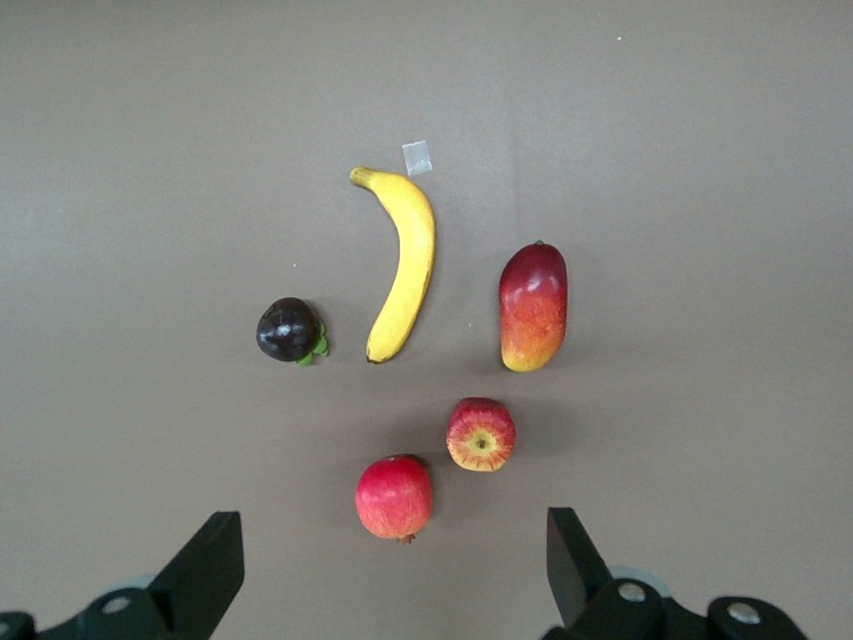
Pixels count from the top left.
> Before the grasp: does the apple at [481, 430] fit within a 40 millimetres grip aperture?
no
> Tell me the width of the dark purple fruit at [291, 332] in the real world. A rough figure will do.
64 millimetres
